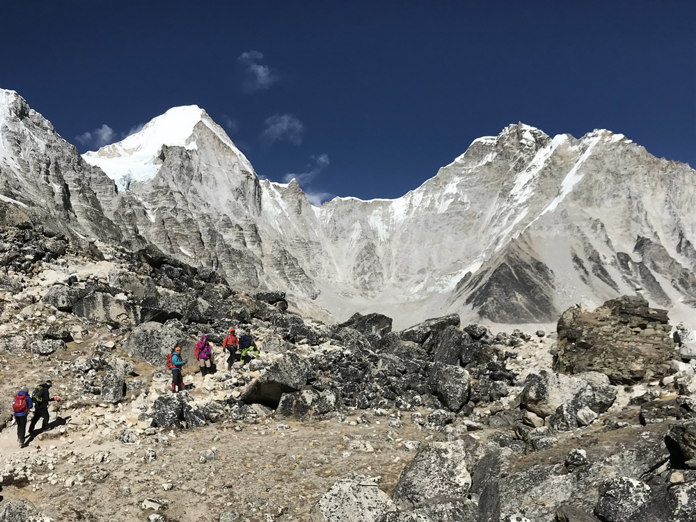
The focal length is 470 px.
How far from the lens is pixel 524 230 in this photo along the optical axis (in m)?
77.9

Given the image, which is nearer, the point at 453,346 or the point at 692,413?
the point at 692,413

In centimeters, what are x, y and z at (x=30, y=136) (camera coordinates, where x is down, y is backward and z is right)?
(-1666, -6334, -4251)

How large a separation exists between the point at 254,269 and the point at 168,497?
2868 inches

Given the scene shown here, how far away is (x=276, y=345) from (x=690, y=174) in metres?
86.5

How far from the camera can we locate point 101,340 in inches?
623

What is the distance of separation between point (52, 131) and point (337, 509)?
79.2 m

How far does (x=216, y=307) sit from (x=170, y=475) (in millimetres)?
12953

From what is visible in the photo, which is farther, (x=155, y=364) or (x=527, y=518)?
(x=155, y=364)

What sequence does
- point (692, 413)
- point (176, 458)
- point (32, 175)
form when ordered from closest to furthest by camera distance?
1. point (692, 413)
2. point (176, 458)
3. point (32, 175)

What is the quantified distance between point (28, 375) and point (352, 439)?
9.11 m

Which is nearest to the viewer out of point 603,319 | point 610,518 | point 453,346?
point 610,518

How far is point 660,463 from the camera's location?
6750 mm

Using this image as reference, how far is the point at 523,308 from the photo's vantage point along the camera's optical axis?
197ft

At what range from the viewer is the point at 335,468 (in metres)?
9.59

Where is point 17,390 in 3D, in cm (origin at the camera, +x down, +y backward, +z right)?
(335, -1225, -858)

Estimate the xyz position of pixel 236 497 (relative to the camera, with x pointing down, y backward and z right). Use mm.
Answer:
(4181, -8359, -1977)

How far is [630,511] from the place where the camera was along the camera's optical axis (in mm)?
5480

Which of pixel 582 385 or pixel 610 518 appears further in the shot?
pixel 582 385

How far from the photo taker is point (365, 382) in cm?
1508

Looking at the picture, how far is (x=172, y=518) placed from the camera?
768 cm

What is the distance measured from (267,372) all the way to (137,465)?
442 cm

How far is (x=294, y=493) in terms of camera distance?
856 centimetres
